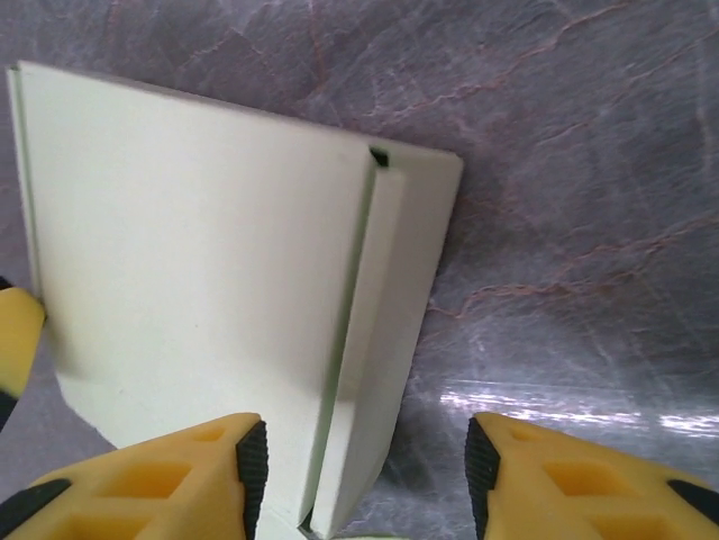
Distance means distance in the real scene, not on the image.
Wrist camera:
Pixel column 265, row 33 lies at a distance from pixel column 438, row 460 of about 149 millimeters.
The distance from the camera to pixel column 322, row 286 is 98 millimeters.
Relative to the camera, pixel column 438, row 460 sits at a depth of 142 millimeters.
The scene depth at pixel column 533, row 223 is 112 millimeters.
